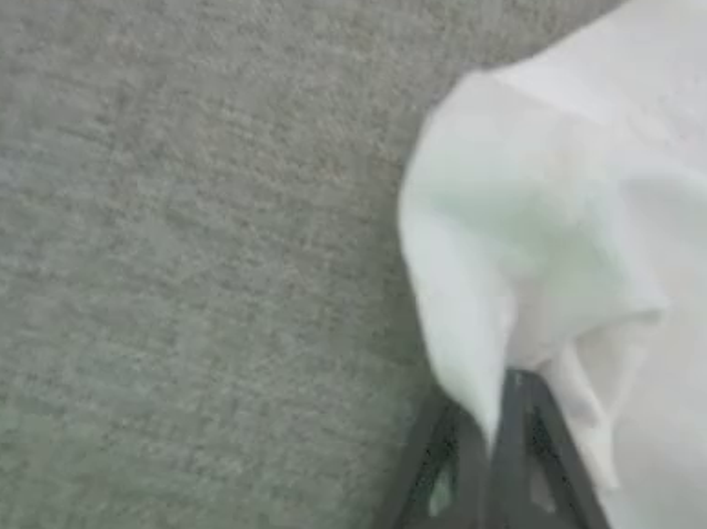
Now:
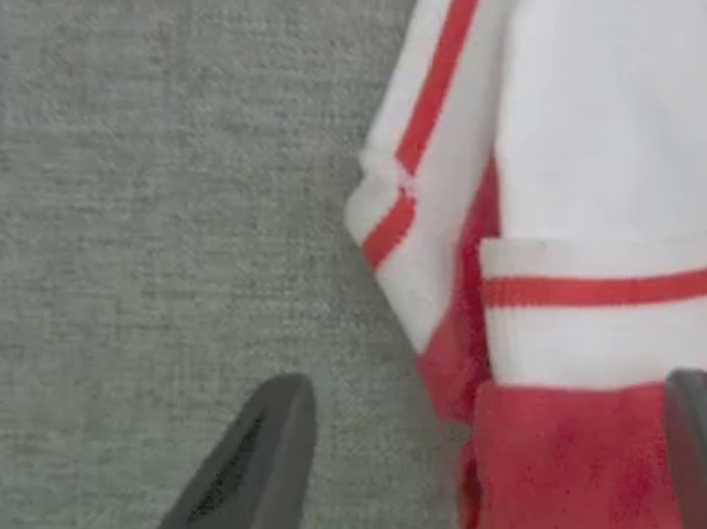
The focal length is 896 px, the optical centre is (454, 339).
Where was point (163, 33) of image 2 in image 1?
[120, 97]
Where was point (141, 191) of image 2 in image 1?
[31, 267]
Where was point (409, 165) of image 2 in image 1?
moved
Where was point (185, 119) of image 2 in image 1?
[117, 198]
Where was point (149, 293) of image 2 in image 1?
out of view
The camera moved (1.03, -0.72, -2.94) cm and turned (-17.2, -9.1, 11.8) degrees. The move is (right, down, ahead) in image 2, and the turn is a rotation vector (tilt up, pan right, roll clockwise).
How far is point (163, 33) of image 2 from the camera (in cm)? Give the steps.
In image 1: (120, 97)
Lens distortion: small
Without the rotation = (120, 97) rotated by (17.2, 9.1, -11.8) degrees = (170, -134)
Disparity in y = -134 - 33 = -167 px
Pixels from centre = -134 - 339 = -473 px
Depth = (focal length * move down - pixels from centre * move ahead) / disparity = (896 * (-0.72) - (-473) * (-2.94)) / (-167) = (-645.12 - 1390.62) / (-167) = -2035.74 / (-167) = 12.2 cm
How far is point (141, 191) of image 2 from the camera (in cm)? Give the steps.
In image 1: (31, 267)
Lens distortion: small
Without the rotation = (31, 267) rotated by (17.2, 9.1, -11.8) degrees = (143, 72)
Disparity in y = 72 - 191 = -119 px
Pixels from centre = 72 - 339 = -267 px
Depth = (focal length * move down - pixels from centre * move ahead) / disparity = (896 * (-0.72) - (-267) * (-2.94)) / (-119) = (-645.12 - 784.98) / (-119) = -1430.1 / (-119) = 12.0 cm
